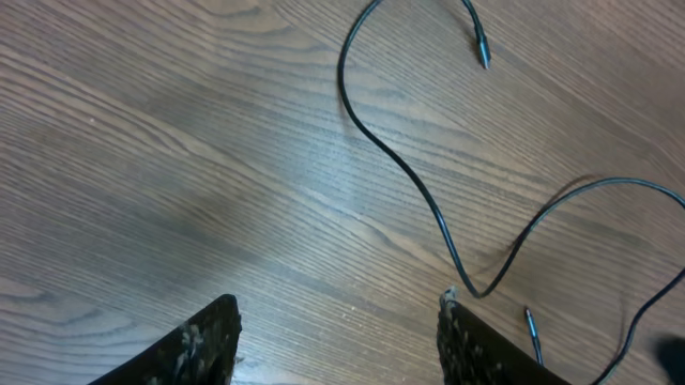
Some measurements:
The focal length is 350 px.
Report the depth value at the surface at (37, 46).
Judging by eye, the surface at (37, 46) is 259 mm from the camera.
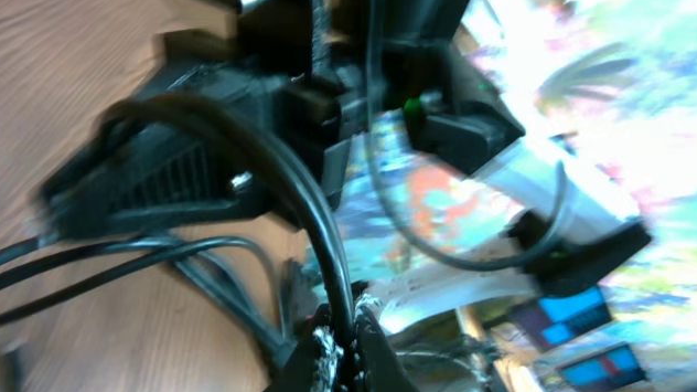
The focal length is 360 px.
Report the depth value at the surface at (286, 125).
Judging by eye, the surface at (286, 125) is 159 mm from the camera.
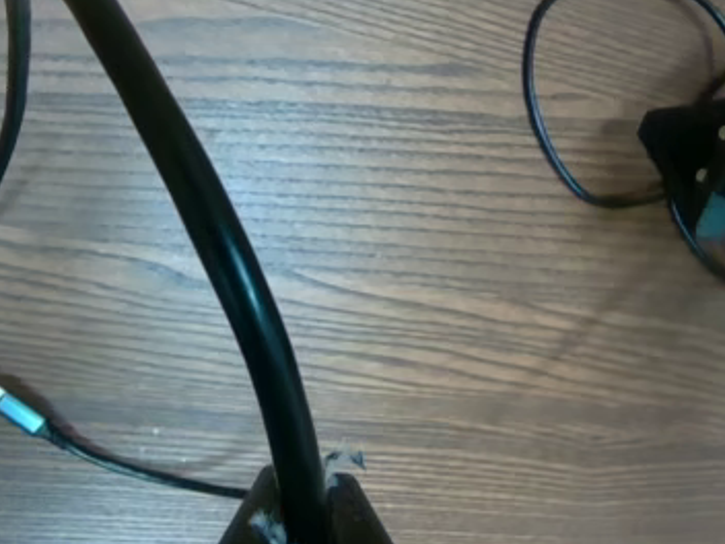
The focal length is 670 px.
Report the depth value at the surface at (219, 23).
Judging by eye, the surface at (219, 23) is 312 mm from the camera.
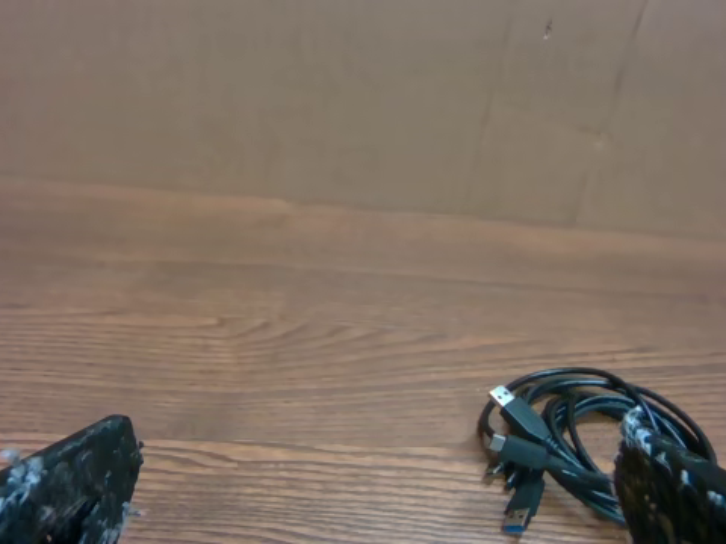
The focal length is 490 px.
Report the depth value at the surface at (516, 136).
Judging by eye, the surface at (516, 136) is 584 mm from the camera.
